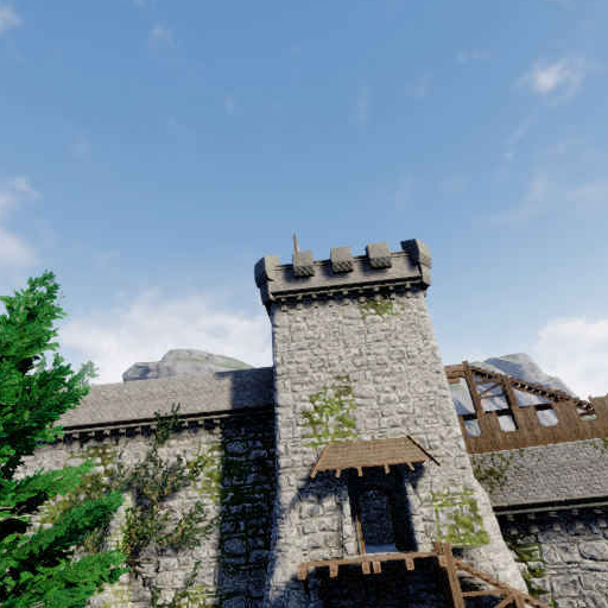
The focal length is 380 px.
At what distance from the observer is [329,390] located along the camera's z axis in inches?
858

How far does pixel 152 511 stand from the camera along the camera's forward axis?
868 inches

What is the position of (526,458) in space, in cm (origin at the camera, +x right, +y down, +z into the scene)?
(1193, 831, 2049)

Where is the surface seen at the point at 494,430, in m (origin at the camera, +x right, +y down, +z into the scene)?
(11.06, 7.35, 22.13)

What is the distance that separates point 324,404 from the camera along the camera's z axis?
2143cm

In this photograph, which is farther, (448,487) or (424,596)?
(448,487)

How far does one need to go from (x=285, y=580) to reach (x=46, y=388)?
53.5ft

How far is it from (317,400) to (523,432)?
11.7 metres

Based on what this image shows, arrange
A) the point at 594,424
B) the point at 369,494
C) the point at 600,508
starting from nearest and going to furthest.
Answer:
1. the point at 600,508
2. the point at 594,424
3. the point at 369,494

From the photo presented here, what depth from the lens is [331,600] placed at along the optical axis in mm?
17741

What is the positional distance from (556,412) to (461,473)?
7.12 m

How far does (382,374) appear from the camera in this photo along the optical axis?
2193 cm

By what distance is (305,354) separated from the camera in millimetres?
22975

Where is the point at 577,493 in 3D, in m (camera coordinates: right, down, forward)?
(13.68, 9.47, 19.15)

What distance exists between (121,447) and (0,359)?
2075 centimetres

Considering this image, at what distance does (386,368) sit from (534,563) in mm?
11493

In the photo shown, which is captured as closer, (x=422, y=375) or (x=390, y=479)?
(x=390, y=479)

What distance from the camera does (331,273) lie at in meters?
25.0

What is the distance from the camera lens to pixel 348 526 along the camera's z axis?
18363 mm

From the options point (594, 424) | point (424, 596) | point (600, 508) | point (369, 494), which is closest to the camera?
point (424, 596)

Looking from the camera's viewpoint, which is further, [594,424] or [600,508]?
[594,424]

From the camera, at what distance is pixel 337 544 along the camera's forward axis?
18.2 m

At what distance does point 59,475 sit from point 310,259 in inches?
784
